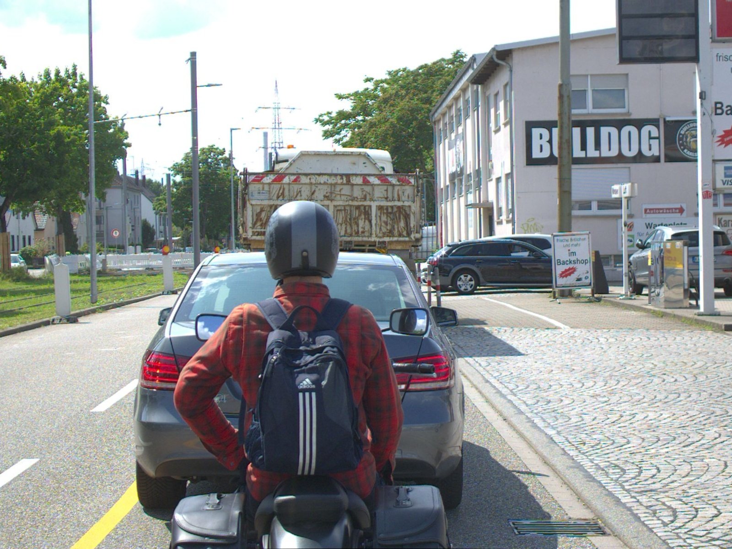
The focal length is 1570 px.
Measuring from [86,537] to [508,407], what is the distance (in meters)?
6.91

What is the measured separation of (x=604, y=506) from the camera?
905 centimetres

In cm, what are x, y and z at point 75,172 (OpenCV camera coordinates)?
(-1399, -487, 7551)

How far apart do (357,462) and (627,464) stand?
615 centimetres

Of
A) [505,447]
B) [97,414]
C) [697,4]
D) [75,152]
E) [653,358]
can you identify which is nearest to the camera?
[505,447]

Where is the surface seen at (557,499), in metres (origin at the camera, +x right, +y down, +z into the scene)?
(1.16, 1.35, 9.45)

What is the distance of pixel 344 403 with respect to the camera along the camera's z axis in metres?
4.54

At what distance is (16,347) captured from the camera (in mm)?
23148

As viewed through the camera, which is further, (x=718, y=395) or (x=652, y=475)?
(x=718, y=395)

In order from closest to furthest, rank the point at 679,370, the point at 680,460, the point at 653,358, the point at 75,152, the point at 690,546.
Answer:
1. the point at 690,546
2. the point at 680,460
3. the point at 679,370
4. the point at 653,358
5. the point at 75,152

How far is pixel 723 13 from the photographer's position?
25.4 m

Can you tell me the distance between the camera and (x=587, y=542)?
27.0ft

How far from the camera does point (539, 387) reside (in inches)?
628

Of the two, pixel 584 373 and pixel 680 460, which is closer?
pixel 680 460

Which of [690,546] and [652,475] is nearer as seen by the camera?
[690,546]

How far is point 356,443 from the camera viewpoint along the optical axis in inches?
180

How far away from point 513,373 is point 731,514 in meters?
9.31

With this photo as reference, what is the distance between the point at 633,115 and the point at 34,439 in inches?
1551

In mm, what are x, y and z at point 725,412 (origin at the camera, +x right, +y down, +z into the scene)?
(3046, 1160, 13296)

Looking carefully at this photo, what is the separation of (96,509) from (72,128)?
6670 cm

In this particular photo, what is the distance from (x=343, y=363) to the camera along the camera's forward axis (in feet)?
15.4

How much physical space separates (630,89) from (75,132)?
32893 millimetres

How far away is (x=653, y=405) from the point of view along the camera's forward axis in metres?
13.9
